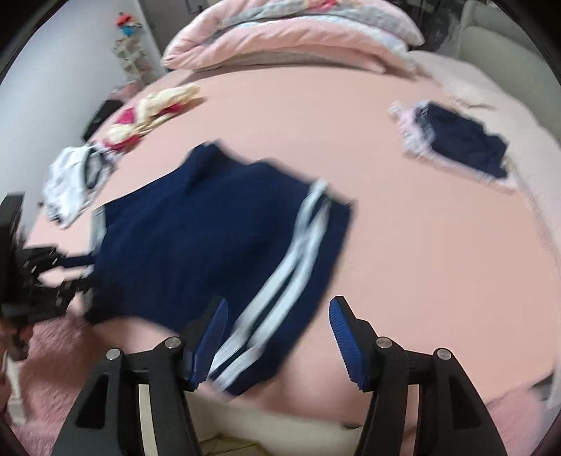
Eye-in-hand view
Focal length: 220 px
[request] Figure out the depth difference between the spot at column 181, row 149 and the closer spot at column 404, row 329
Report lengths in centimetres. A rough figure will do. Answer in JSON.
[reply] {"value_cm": 20}
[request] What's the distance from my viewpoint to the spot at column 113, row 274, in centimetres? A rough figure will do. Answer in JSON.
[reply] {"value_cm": 21}
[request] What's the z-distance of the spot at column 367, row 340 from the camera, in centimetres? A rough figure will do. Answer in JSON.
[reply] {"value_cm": 8}
